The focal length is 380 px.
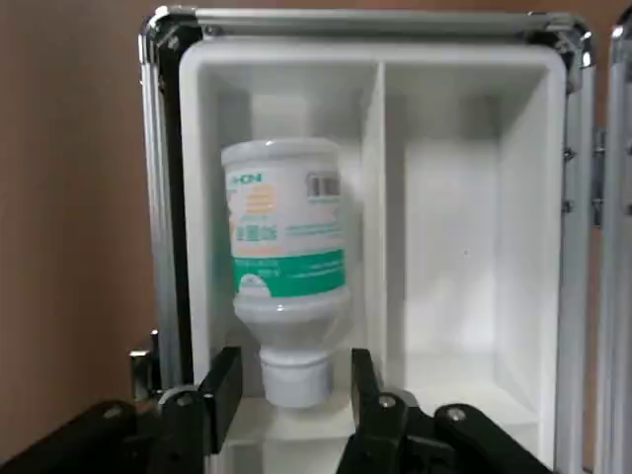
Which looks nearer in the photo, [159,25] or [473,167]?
[159,25]

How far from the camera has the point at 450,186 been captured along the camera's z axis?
17.7 cm

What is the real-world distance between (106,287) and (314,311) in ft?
0.577

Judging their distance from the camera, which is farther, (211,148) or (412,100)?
(412,100)

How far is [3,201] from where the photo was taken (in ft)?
0.776

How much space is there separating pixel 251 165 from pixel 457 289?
0.114 meters

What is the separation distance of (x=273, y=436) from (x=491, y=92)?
169mm

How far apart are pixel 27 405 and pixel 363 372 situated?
24.7 cm

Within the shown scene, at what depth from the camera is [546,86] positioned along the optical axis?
14.3 cm

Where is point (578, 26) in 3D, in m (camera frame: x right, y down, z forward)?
(0.094, -0.078, 0.137)

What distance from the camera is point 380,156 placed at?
0.142m

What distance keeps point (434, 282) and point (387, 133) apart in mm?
72

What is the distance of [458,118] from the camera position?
17.3cm

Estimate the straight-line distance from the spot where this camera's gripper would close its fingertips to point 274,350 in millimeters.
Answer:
19

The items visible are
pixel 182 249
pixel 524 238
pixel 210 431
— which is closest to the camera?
pixel 210 431

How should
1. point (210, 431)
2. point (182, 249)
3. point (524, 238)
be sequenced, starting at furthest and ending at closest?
point (524, 238), point (182, 249), point (210, 431)

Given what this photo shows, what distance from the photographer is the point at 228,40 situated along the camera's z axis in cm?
13.0

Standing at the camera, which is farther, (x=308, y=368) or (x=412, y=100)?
(x=412, y=100)

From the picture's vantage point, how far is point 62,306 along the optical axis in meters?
0.245

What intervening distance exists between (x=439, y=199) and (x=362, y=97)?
0.058 meters

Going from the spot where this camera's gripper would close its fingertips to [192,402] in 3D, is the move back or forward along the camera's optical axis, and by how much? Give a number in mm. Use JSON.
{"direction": "back", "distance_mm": 50}

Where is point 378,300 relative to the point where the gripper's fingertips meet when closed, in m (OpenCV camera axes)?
(0.034, -0.026, 0.003)

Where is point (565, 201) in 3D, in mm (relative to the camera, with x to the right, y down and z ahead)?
(97, -16, 149)

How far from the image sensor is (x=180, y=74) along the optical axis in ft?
0.423

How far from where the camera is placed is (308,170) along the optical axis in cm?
13.1

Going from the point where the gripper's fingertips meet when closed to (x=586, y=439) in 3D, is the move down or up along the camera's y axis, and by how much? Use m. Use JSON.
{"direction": "down", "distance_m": 0.028}

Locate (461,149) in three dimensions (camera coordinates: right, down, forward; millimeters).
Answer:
(66, -43, 175)
